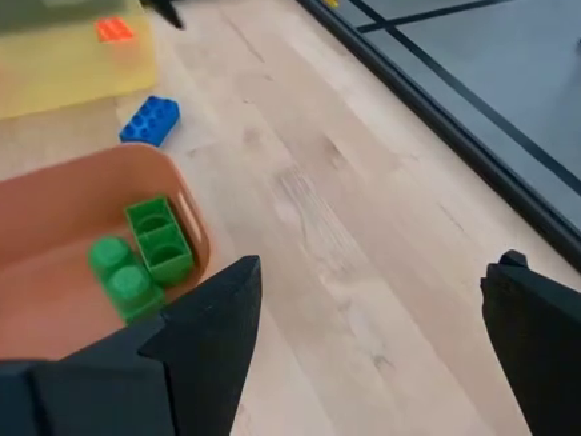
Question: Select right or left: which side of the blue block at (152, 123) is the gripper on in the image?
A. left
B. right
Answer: B

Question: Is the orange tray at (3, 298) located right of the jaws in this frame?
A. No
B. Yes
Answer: A

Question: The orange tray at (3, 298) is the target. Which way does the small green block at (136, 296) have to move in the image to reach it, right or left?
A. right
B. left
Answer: B

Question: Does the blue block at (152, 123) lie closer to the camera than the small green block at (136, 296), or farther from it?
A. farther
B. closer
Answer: A

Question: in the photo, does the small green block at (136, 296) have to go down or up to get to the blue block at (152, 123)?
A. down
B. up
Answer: B

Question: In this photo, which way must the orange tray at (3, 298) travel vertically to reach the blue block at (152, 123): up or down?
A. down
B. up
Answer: B

